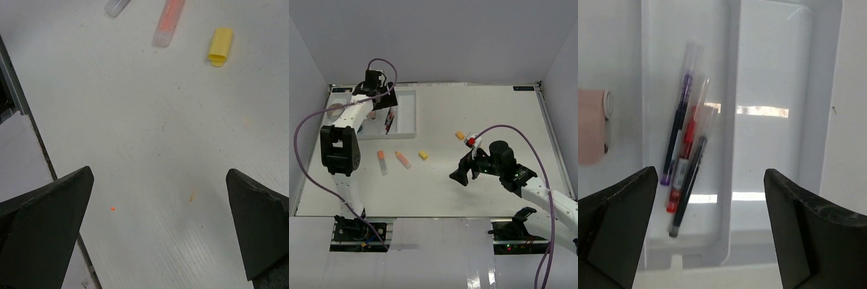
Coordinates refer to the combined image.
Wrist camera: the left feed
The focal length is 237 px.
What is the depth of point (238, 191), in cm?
12.9
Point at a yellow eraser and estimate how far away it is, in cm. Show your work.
Position in the image: (221, 46)
Edge pixels: (214, 66), (225, 27)
Span in the image = sqrt((225 - 214)**2 + (66 - 27)**2) = 41 px
Physical span ~ 4.7 cm
Depth = focal length * physical span / span in the image = 237 * 4.7 / 41 = 27.2 cm
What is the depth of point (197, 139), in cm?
27.9
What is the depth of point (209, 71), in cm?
29.5
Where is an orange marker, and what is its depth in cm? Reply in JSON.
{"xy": [169, 20], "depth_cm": 31.5}
